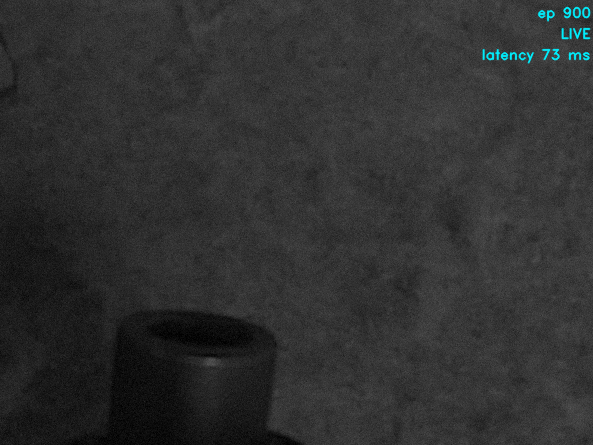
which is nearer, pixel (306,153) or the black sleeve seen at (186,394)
the black sleeve seen at (186,394)
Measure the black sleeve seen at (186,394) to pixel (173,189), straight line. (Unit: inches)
~3.5 inches
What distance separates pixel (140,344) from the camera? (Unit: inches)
~4.2 inches
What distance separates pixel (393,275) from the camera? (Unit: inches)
~7.6 inches
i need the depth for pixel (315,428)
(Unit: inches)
~7.0 inches
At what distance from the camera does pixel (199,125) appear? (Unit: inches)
~7.7 inches
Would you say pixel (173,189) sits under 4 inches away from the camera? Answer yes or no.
no
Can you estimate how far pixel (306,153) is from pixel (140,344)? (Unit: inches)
~3.9 inches
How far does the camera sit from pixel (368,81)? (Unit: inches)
~8.2 inches
